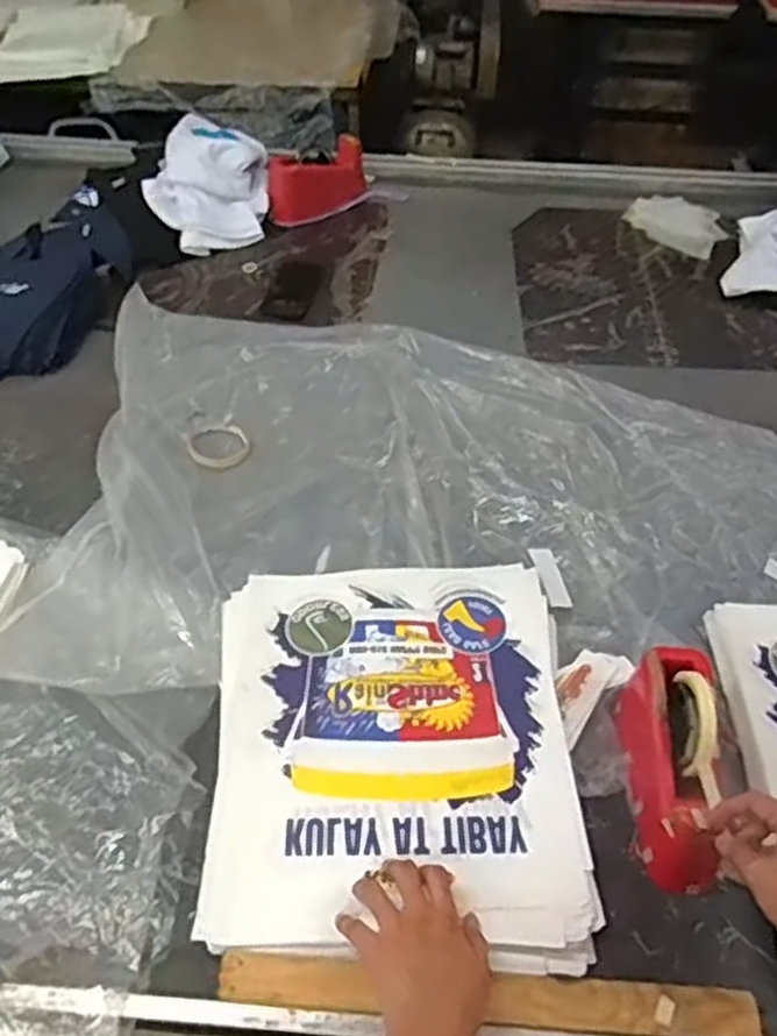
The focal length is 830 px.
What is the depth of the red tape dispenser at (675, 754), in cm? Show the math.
Edge pixels: (666, 646), (670, 894)
Real span ~ 23.2 cm
Apparent span = sqrt((670 - 666)**2 + (894 - 646)**2) = 248 px
Distance = focal length * real span / apparent span = 830 * 23.2 / 248 = 77.6 cm
